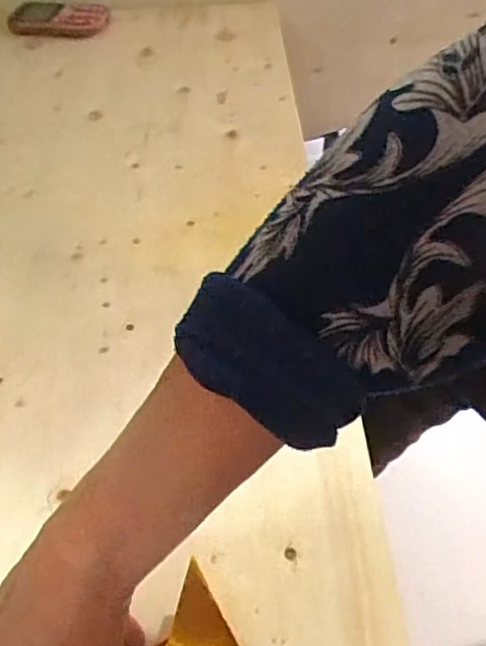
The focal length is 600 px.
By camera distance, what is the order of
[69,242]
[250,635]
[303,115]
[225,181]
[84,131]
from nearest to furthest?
[250,635] < [69,242] < [225,181] < [84,131] < [303,115]

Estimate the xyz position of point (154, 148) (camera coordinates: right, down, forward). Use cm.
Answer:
(-9.3, -18.4, 63.5)

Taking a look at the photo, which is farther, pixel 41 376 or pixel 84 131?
pixel 84 131

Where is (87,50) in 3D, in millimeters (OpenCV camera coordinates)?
(-205, -359, 797)

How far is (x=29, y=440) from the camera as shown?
0.406 metres

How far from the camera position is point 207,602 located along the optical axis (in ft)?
1.059

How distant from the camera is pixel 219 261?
534 mm

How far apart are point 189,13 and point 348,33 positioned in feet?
0.812

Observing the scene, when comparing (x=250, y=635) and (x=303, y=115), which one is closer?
(x=250, y=635)

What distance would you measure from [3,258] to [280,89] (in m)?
0.384

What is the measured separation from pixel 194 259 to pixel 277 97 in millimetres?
283

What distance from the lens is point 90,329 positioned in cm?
46.7

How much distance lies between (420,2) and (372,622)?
0.903 m

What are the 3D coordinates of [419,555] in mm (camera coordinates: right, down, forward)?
(223, 294, 747)

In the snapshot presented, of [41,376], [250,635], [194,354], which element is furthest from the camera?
[41,376]

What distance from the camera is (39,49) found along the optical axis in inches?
31.58

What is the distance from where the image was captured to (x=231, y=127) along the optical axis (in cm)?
65.5

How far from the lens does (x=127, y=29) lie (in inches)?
33.78

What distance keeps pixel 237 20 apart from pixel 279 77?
152 millimetres

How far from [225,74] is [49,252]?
351mm

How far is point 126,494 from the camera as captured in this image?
23.9 centimetres

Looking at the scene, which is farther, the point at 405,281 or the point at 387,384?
the point at 387,384

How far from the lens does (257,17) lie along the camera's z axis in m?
0.855
